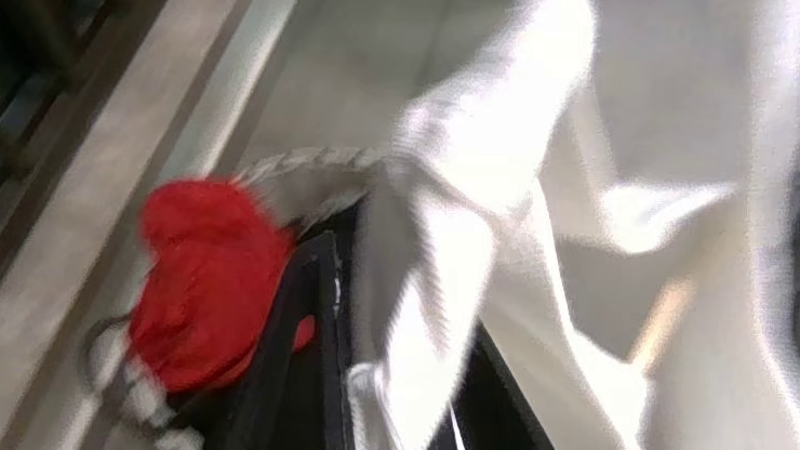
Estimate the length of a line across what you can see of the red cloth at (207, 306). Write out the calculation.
Physical size ≈ 20.2 cm
Edges: (198, 389), (222, 181)
Size in the image = √((222 − 198)² + (389 − 181)²) = 209 px
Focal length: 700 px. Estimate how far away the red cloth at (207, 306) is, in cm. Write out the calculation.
Distance = focal length × physical size ÷ size in the image = 700 × 20.2 ÷ 209 = 67.7 cm
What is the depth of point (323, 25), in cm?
129.3
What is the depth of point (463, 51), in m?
1.238
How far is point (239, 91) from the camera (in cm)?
104.4
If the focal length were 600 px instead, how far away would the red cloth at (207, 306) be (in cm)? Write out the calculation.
Distance = focal length × physical size ÷ size in the image = 600 × 20.2 ÷ 209 = 58.0 cm
